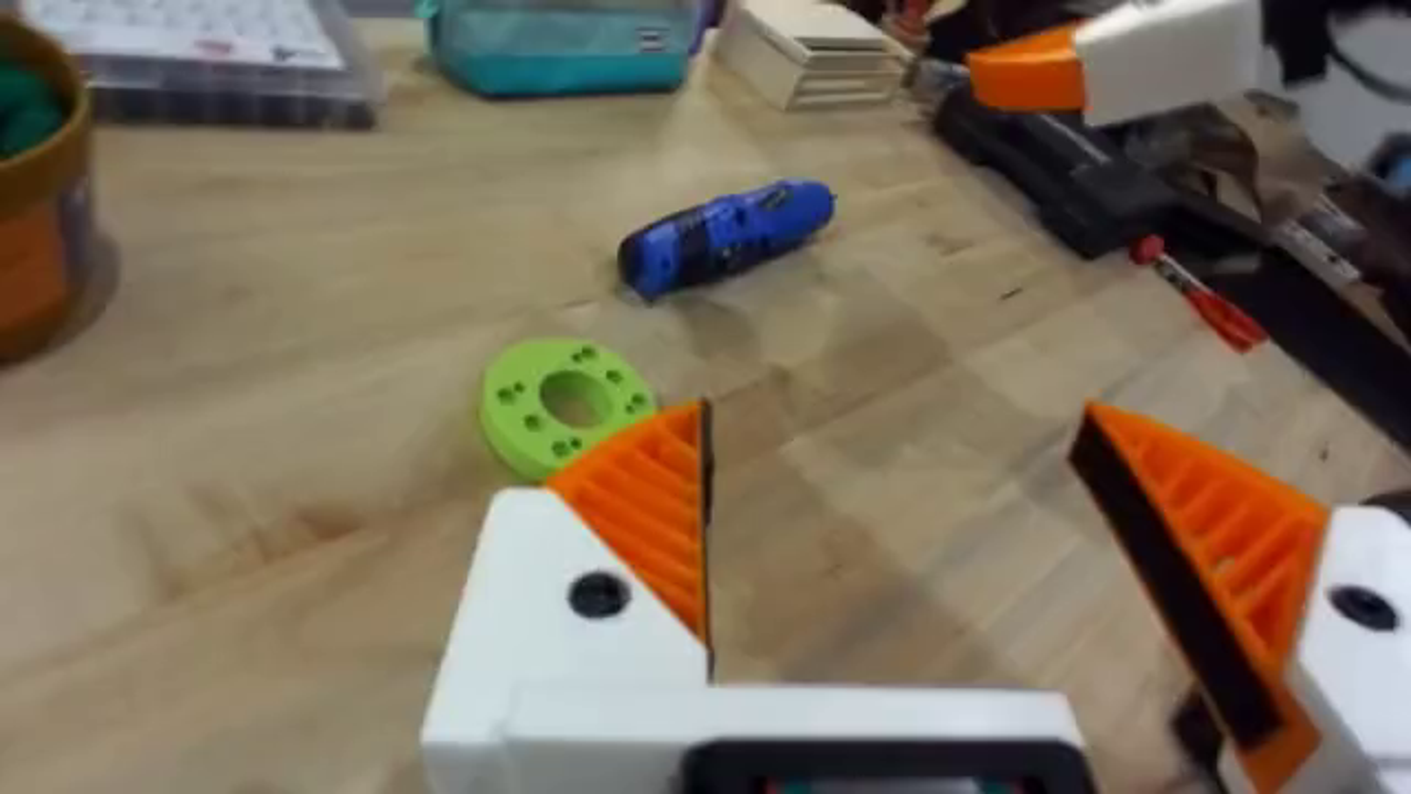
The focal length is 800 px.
To grasp the blue-handled screwdriver located at (728, 234), the gripper must open about 52 millimetres.
Of the orange bucket located at (34, 199) and the blue-handled screwdriver located at (728, 234), the one nearer the lens is the orange bucket.
